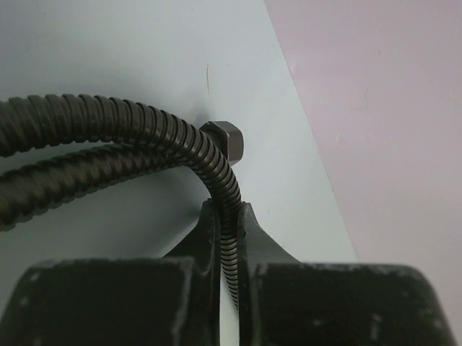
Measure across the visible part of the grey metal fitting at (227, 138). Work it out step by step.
Physical size ≈ 2.3 cm
Edge pixels: (212, 121), (242, 156)
Size in the image = √((242 − 212)² + (156 − 121)²) = 46 px
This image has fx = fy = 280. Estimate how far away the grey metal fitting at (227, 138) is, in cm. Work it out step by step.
Depth = focal length × physical size ÷ size in the image = 280 × 2.3 ÷ 46 = 14.0 cm
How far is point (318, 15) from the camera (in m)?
0.172
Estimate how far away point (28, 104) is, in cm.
7.1
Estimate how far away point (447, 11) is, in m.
0.143
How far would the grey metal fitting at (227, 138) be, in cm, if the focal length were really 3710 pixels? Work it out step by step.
Depth = focal length × physical size ÷ size in the image = 3710 × 2.3 ÷ 46 = 185.5 cm
